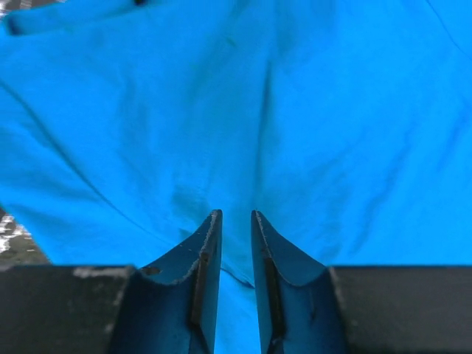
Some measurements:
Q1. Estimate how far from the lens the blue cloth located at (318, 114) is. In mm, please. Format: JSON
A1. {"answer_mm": 198}

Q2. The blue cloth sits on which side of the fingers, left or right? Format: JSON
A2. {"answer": "right"}

